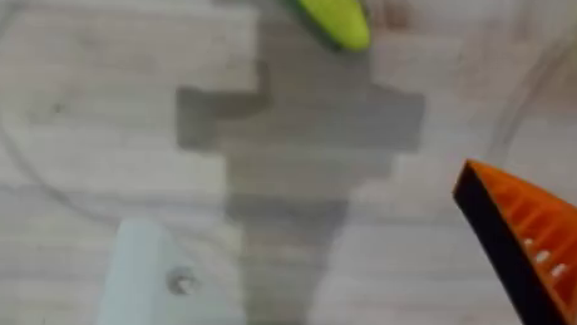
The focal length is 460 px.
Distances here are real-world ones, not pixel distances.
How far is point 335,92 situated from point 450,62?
0.089m

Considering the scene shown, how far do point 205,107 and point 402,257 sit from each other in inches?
8.04

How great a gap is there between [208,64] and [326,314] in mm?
229

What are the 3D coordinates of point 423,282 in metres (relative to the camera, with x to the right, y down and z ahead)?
(0.114, 0.103, 0.398)

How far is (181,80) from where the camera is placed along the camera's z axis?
0.335 meters

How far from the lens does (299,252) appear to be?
0.376 metres

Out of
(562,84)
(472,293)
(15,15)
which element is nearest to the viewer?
(15,15)

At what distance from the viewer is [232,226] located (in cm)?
36.3

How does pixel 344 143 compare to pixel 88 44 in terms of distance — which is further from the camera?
pixel 344 143

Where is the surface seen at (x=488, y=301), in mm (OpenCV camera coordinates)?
(172, 121, 410)

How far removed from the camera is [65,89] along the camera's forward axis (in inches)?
12.78

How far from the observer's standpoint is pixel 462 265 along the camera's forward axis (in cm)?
39.9

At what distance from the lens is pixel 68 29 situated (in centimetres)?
31.7

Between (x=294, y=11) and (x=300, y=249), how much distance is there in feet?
0.603

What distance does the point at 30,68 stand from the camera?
31.8cm

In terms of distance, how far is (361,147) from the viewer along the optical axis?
365 millimetres

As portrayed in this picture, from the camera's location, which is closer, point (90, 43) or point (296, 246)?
point (90, 43)
